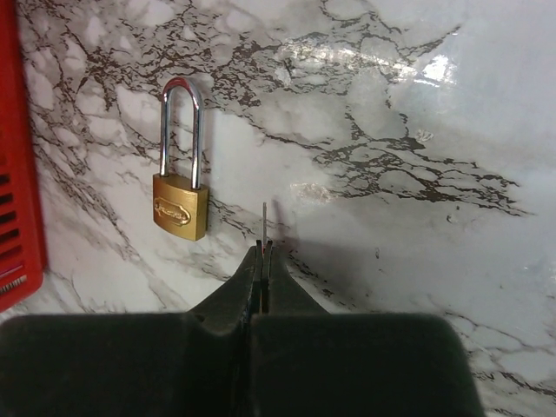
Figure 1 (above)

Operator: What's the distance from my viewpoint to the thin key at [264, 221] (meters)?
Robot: roughly 0.152 m
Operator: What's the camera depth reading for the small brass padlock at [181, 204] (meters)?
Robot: roughly 0.161 m
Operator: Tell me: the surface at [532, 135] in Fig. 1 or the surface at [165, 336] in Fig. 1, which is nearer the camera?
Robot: the surface at [165, 336] in Fig. 1
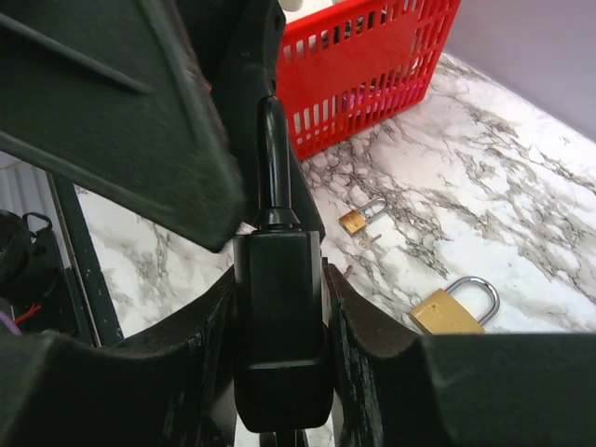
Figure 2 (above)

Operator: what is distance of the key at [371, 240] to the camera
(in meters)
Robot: roughly 0.491 m
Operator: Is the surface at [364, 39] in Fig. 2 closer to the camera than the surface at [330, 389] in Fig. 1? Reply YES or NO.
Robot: NO
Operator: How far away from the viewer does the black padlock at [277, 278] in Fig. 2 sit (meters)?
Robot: roughly 0.091 m
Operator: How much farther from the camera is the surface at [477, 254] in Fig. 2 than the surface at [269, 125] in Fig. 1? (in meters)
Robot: 0.326 m
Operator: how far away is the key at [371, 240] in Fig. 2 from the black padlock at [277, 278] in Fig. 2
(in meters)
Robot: roughly 0.412 m
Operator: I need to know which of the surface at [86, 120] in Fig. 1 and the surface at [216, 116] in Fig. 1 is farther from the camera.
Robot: the surface at [86, 120] in Fig. 1
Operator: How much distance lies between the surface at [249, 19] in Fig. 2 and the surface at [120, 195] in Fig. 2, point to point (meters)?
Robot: roughly 0.131 m
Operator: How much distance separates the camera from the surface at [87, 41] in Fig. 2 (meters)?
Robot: roughly 0.076 m
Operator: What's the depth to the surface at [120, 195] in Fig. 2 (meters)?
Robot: roughly 0.074 m
